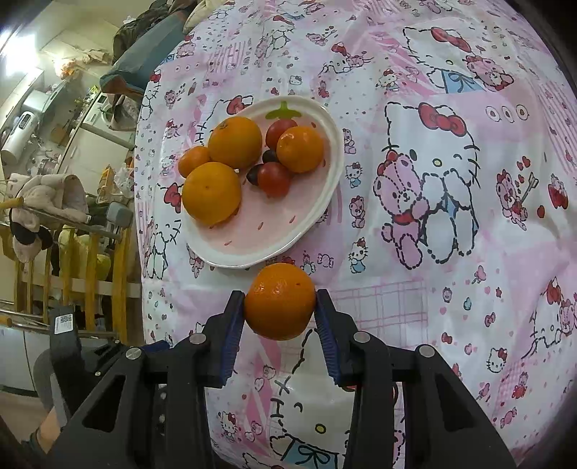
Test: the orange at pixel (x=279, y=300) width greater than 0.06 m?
no
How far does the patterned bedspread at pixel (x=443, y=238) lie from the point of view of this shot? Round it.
Roughly 12 cm from the viewpoint.
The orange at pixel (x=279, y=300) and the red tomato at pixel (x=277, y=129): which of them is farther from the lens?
The red tomato is more distant.
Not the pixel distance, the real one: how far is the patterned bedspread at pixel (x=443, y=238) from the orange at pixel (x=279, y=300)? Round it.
12 cm
